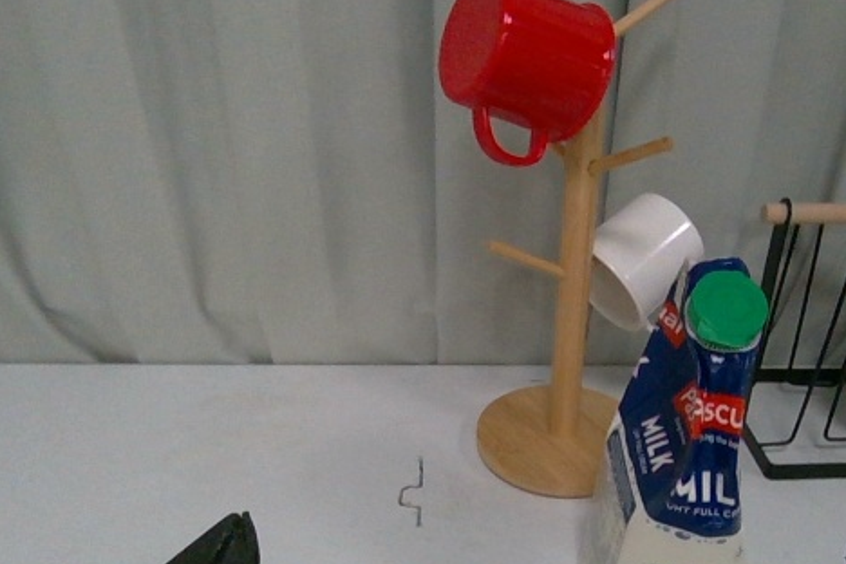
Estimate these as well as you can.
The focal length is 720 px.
The arm's lateral step to align the jaws with the wooden mug tree at pixel (568, 286) is 5.2 cm to the right.
Along the gripper's pointing direction, the wooden mug tree at pixel (568, 286) lies ahead of the fingertips by 34.6 cm.
Right now, the milk carton at pixel (675, 503) is 21.5 cm from the gripper tips.
